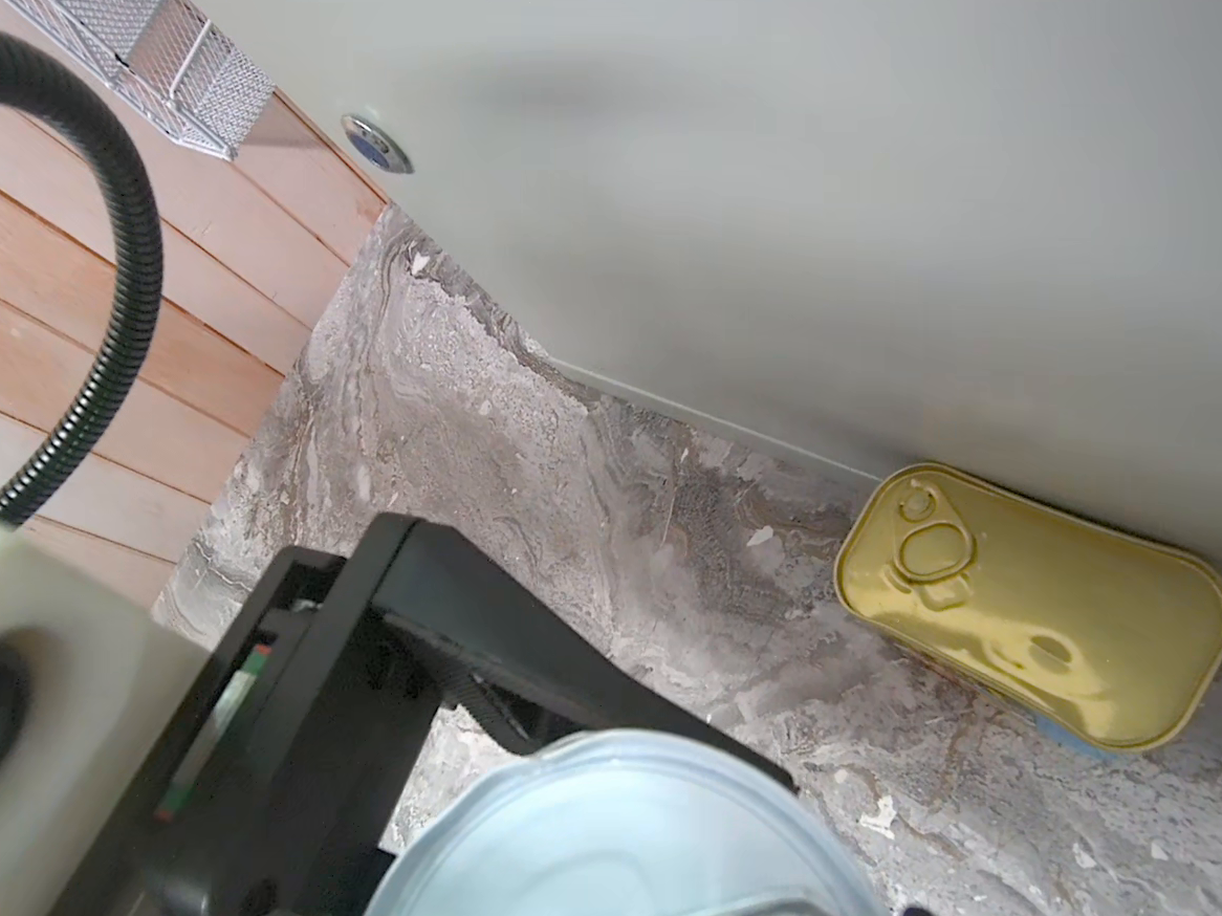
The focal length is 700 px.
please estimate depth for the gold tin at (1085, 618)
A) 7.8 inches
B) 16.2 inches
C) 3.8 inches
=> A
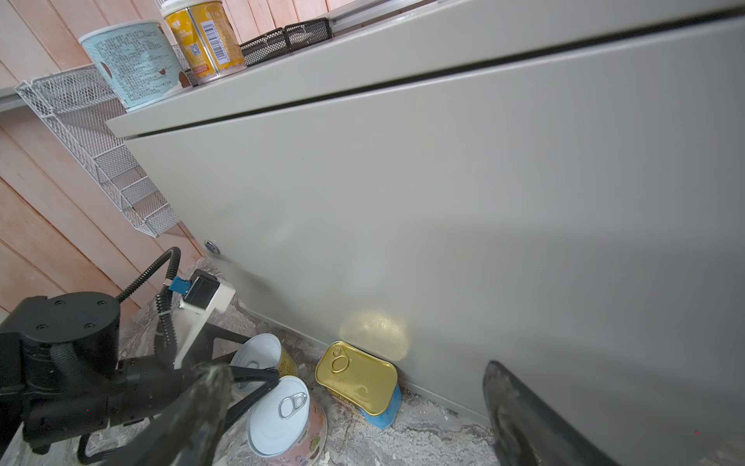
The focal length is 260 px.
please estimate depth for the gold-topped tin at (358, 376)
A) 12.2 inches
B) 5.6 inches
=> A
